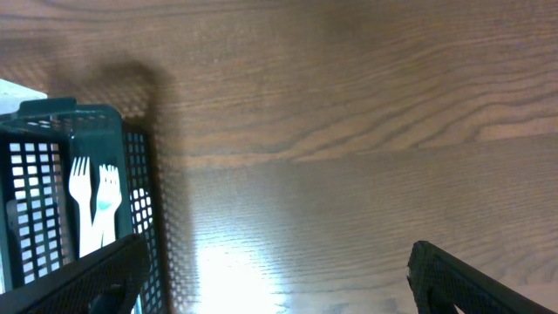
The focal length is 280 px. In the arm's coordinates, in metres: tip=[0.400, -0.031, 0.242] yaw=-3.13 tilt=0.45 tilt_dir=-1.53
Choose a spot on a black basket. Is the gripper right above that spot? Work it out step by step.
Black basket: pixel (57, 130)
Spot straight below the gripper: (280, 188)
Offset right in the picture: about -0.253 m
Offset up in the picture: about 0.068 m
Picture right, in the arm's axes = (cos(yaw), sin(yaw)) = (cos(-3.13), sin(-3.13)) = (-1.000, -0.012)
Picture up, in the arm's axes = (-sin(yaw), cos(yaw)) = (0.012, -1.000)
Move = offset right * picture right + offset up * picture up = -0.253 * (-1.000, -0.012) + 0.068 * (0.012, -1.000) = (0.254, -0.065) m
New position = tip + move = (0.400, -0.031) + (0.254, -0.065) = (0.654, -0.096) m
Length of the move = sqrt(0.254^2 + (-0.065)^2) = 0.262 m
Lined up (within 0.02 m)? 0.262 >= 0.02, so no
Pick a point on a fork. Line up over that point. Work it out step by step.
Fork: pixel (80, 179)
Spot straight below the gripper: (280, 188)
Offset right in the picture: about -0.246 m
Offset up in the picture: about 0.011 m
Picture right, in the arm's axes = (cos(yaw), sin(yaw)) = (cos(-3.13), sin(-3.13)) = (-1.000, -0.012)
Picture up, in the arm's axes = (-sin(yaw), cos(yaw)) = (0.012, -1.000)
Move = offset right * picture right + offset up * picture up = -0.246 * (-1.000, -0.012) + 0.011 * (0.012, -1.000) = (0.246, -0.008) m
New position = tip + move = (0.400, -0.031) + (0.246, -0.008) = (0.646, -0.039) m
Length of the move = sqrt(0.246^2 + (-0.008)^2) = 0.246 m
Lined up before the move (within 0.02 m)? 0.246 >= 0.02, so no
